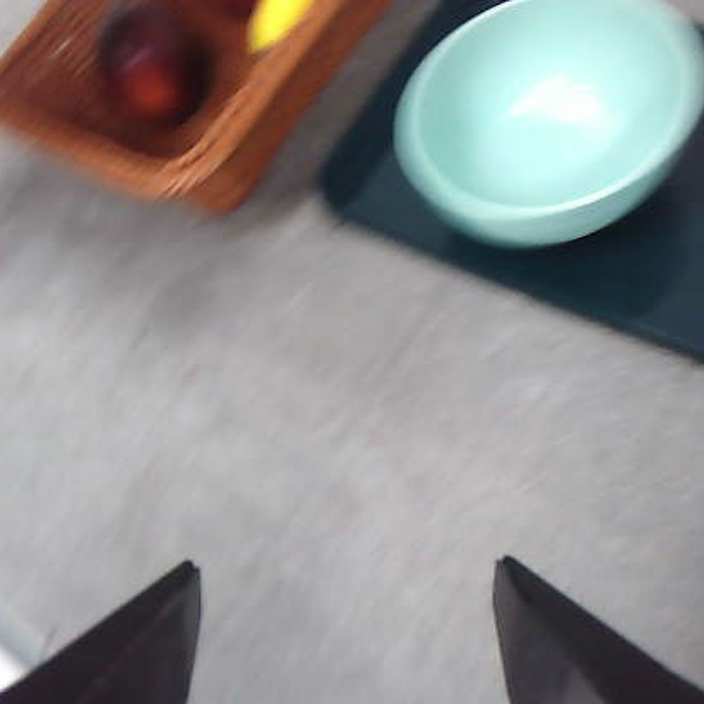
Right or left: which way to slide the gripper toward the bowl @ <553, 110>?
Right.
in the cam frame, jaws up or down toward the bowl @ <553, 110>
Up.
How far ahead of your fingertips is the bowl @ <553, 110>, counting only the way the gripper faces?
29.5 cm.
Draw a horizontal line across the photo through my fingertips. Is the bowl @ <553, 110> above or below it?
Above.
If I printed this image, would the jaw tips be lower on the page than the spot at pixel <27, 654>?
No.
